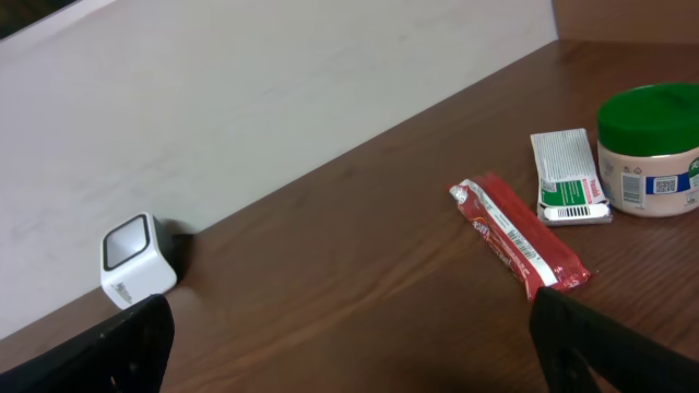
Where along the depth axis is the spot at pixel column 99, row 108, counting from the camera? In cm, please. Tell me briefly. Answer: Estimated at 51.2 centimeters.
What's the distance to the spot at pixel column 629, row 318 from the camera position? In cm, please. Tell me briefly. Answer: 22.4 centimeters or so.
Give the depth of the spot at pixel column 589, row 215 relative to the camera. In cm, please. Tell me briefly. Answer: 28.4 centimeters, roughly.
So how far is the spot at pixel column 96, row 82 from the spot at pixel column 353, row 313? In cm, please. Answer in a sentence. Answer: It comes to 48.3 centimeters.
Report the depth value at the spot at pixel column 96, row 82. In cm, please. Tell me briefly. Answer: 49.9 centimeters or so.
What's farther from the viewpoint: the spot at pixel column 382, row 253 or the spot at pixel column 652, row 130? Tell me briefly. Answer: The spot at pixel column 382, row 253, by depth.
Length of the straight line joining the spot at pixel column 629, row 318 and the spot at pixel column 382, row 253? In cm, please. Answer in a sentence. Answer: It comes to 20.9 centimeters.
